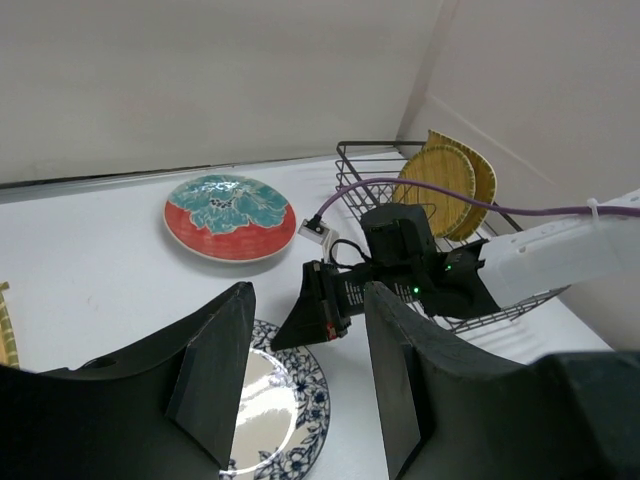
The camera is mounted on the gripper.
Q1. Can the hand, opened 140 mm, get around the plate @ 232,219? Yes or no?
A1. no

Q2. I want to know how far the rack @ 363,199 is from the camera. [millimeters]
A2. 808 mm

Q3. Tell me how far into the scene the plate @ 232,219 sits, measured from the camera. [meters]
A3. 0.657 m

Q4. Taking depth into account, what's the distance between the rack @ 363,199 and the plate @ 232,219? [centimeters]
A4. 28.4 cm

